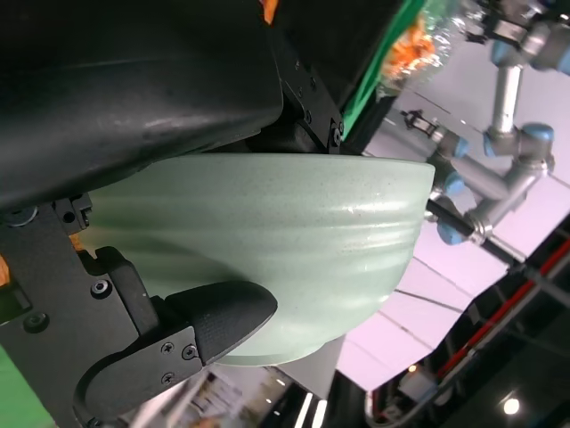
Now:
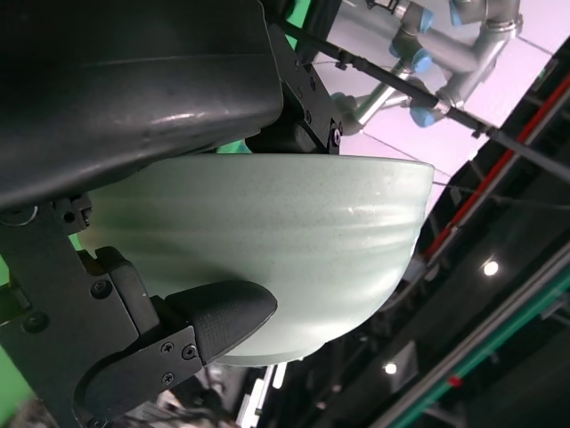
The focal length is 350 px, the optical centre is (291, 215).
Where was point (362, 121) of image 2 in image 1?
hidden
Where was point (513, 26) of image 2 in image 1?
[545, 165]
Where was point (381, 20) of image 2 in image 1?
[418, 141]
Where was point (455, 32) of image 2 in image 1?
[488, 162]
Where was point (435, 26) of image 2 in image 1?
[469, 154]
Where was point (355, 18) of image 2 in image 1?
[393, 134]
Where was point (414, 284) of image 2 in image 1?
[422, 406]
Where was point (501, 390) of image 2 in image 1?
out of view
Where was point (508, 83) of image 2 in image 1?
[538, 215]
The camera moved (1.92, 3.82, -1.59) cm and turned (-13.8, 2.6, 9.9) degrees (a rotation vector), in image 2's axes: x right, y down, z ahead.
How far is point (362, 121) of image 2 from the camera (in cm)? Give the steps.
Same point in image 1: hidden, so can't triangulate
Depth ≈ 140.2 cm
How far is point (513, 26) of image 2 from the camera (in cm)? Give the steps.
Same point in image 1: (545, 165)
Lens distortion: small
Without the rotation = (545, 165) rotated by (13.8, -2.6, -9.9) degrees = (521, 32)
Shift in x = 521 - 513 = 8 px, too small to triangulate
Depth ≈ 127.3 cm
